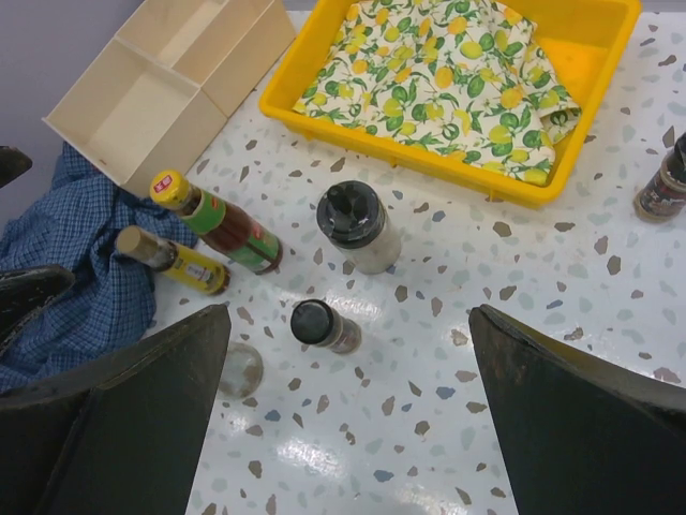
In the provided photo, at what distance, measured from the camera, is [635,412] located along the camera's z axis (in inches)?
2.44

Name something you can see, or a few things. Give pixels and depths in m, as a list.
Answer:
- blue checked cloth (76, 258): 0.510 m
- yellow sauce bottle (172, 258): 0.439 m
- red sauce bottle (214, 220): 0.402 m

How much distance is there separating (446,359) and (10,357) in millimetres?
578

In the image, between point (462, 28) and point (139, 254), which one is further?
point (462, 28)

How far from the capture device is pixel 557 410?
86 millimetres

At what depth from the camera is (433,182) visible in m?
0.50

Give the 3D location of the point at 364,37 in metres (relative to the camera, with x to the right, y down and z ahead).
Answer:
(0.018, -0.304, 0.560)

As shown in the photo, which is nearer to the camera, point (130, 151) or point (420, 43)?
point (420, 43)

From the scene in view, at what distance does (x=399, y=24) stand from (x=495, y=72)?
161mm

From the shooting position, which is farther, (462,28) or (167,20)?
(167,20)

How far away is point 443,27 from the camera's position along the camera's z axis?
1.580 ft

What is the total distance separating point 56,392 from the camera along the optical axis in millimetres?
72

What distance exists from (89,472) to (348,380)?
1.297 ft

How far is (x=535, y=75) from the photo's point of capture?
0.49m

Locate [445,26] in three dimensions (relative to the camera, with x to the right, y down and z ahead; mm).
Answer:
(108, -273, 479)

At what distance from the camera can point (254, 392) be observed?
48.1cm

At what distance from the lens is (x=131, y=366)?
0.09 metres

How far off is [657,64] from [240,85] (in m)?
0.52
